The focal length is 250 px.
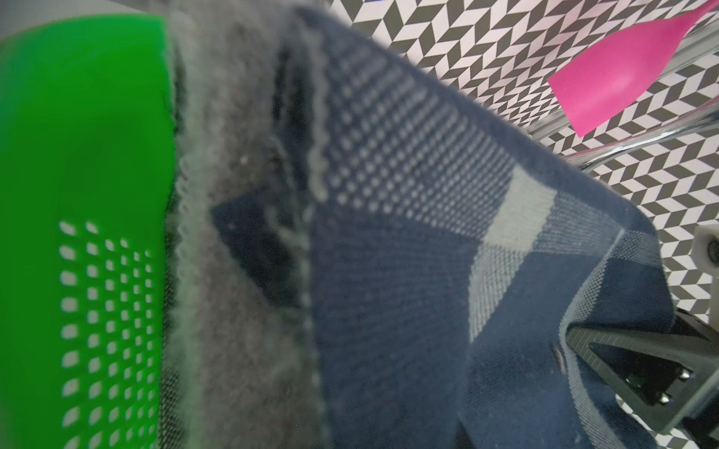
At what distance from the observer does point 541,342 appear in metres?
0.156

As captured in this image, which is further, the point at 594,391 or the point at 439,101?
the point at 594,391

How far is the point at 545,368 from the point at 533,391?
0.018 m

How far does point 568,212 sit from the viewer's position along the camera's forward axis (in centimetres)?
10.2

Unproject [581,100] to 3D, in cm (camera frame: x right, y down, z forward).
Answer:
(28.4, -15.9, 33.2)

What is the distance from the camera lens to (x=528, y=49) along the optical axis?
34.6 cm

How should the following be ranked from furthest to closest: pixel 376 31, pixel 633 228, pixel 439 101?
pixel 376 31
pixel 633 228
pixel 439 101

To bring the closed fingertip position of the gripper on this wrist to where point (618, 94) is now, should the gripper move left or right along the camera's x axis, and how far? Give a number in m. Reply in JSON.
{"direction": "right", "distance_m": 0.312}

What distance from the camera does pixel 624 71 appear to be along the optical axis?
305 mm

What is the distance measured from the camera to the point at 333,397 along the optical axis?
5.5 cm

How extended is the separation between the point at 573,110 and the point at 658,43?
0.316ft

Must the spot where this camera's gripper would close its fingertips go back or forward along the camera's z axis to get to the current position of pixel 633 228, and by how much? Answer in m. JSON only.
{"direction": "forward", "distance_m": 0.056}

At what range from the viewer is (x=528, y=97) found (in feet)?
1.572

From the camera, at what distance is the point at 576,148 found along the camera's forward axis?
0.597 meters

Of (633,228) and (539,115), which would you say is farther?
(539,115)

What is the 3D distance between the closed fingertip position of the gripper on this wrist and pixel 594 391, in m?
0.203

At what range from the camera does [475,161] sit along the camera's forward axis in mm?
63

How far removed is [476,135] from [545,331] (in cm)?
15.2

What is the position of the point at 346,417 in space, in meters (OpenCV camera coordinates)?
(-0.004, 0.039, 0.055)

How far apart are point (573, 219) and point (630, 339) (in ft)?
0.438

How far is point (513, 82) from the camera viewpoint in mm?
418

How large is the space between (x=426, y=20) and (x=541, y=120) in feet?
1.608

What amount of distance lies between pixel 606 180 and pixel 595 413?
0.547 m

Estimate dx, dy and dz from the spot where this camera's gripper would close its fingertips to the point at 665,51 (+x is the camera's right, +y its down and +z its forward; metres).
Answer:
(0.348, -0.245, 0.197)

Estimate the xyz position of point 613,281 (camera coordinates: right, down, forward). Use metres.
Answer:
(0.168, 0.034, 0.171)

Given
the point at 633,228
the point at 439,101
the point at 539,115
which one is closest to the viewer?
the point at 439,101

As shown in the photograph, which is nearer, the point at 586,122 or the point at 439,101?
the point at 439,101
